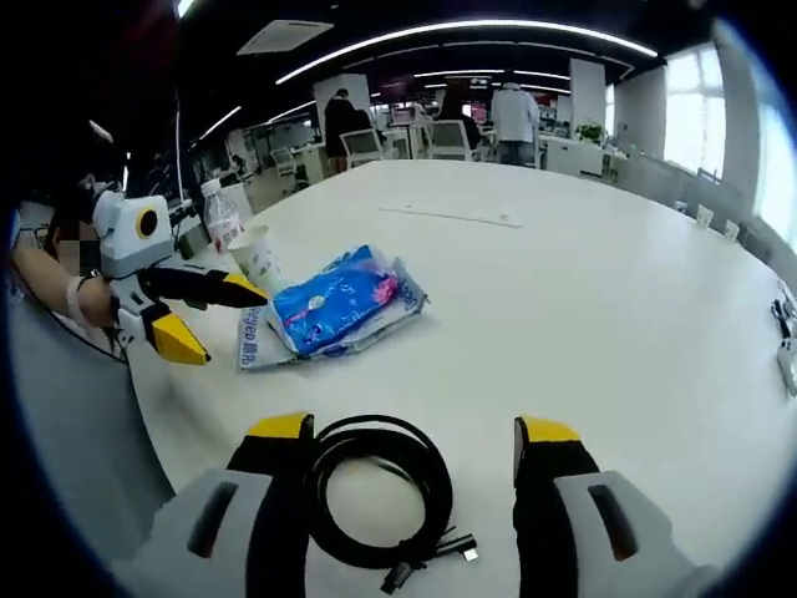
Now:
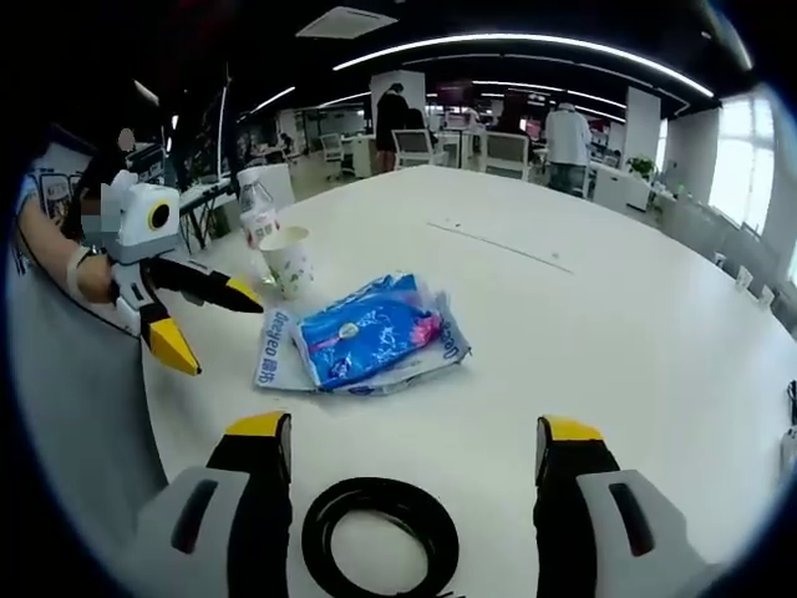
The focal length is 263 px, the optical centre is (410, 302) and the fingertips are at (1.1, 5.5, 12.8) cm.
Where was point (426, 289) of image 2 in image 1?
[381, 256]
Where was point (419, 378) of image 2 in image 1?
[385, 330]
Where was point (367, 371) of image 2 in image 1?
[338, 333]
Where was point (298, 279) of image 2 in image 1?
[266, 272]
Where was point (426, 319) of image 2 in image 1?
[385, 281]
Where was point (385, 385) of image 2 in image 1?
[355, 342]
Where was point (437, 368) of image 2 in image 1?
[400, 319]
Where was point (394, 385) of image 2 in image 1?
[363, 341]
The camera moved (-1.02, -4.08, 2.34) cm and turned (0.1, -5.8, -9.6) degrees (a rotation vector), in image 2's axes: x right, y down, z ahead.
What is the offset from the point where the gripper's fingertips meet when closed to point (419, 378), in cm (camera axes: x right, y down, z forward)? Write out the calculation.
In image 1: (385, 330)
Lens distortion: small
Without the rotation = (385, 330) rotated by (-0.1, 5.8, 9.6) degrees = (407, 328)
Shift in y = 328 - 378 = -50 px
Pixels from centre = 328 - 302 = 26 px
Depth = (focal length * move down - pixels from centre * move ahead) / shift = (263 * (-4.08) - 26 * 2.34) / (-50) = (-1073.04 - 60.84) / (-50) = -1133.88 / (-50) = 22.7 cm
Right of the camera ≈ 0.8 cm
Down from the camera ≈ 6.7 cm
From the fingertips = (right, down, depth) - fingertips = (0.8, 6.7, 22.7) - (1.1, 5.5, 12.8) = (-0.3, 1.2, 9.9) cm
Is that point where the fingertips would close? no
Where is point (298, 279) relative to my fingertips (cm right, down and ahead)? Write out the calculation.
In image 1: (266, 272)
Lens distortion: too large to triangulate
Depth ≈ 31.7 cm
Right of the camera ≈ -14.4 cm
Down from the camera ≈ -2.9 cm
From the fingertips = (right, down, depth) - fingertips = (-14.4, -2.9, 31.7) - (1.1, 5.5, 12.8) = (-15.5, -8.4, 18.9) cm
Is that point where the fingertips would close? no
